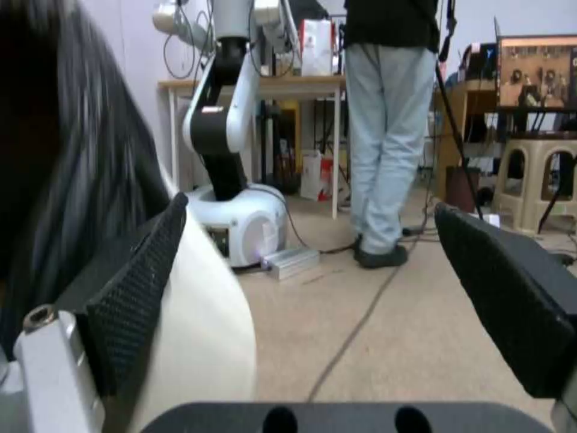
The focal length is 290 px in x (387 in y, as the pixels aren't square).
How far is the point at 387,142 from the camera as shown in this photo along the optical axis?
4.131ft

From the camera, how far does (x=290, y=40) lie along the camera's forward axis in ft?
5.102

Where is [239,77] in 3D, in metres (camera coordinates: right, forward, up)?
(-0.215, 1.260, 0.450)

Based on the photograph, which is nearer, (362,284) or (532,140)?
(362,284)

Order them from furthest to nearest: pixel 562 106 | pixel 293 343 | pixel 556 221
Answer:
pixel 556 221 > pixel 562 106 > pixel 293 343

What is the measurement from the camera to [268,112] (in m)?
2.776

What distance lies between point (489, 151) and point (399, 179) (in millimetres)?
1987

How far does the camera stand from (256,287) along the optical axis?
1157mm

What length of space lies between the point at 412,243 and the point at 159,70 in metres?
1.837

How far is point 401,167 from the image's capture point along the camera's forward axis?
1.236 m

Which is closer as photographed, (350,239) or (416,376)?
(416,376)

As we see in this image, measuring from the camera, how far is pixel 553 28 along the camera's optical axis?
3516 mm

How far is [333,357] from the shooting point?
0.809m

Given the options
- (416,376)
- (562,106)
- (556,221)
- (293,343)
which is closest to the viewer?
(416,376)

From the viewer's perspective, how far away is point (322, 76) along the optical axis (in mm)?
1820

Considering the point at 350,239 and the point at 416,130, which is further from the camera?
the point at 350,239

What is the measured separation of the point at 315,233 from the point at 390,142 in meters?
0.650

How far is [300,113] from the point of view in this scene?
3736mm

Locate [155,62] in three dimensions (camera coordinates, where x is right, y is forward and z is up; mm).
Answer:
(-905, 1973, 784)

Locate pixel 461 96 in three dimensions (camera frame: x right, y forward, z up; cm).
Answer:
(126.7, 214.5, 66.6)

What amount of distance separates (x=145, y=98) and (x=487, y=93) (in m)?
2.376

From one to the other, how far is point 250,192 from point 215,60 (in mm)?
498

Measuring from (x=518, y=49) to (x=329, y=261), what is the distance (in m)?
1.509
